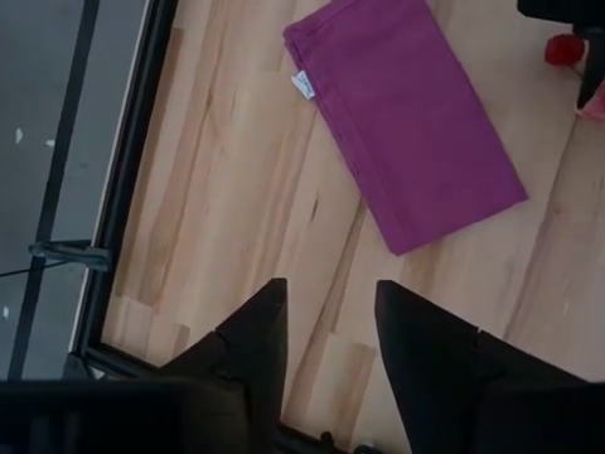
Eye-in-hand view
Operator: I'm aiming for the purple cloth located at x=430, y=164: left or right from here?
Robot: Right!
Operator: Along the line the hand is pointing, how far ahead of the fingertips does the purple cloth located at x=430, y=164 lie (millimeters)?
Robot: Estimated 245 mm.
